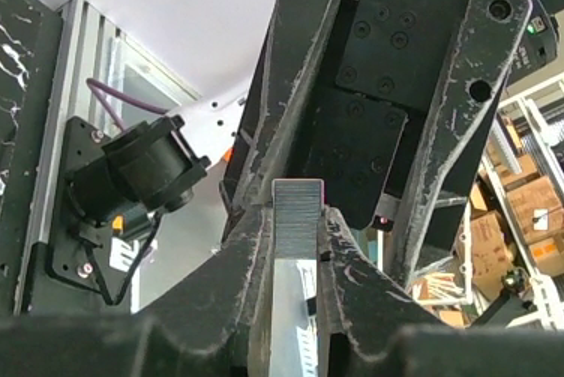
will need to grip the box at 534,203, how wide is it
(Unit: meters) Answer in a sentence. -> The span of the box at 534,203 from edge to edge is 0.30 meters.
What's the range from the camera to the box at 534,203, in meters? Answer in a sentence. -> The box at 534,203 appears at a camera distance of 3.74 meters.
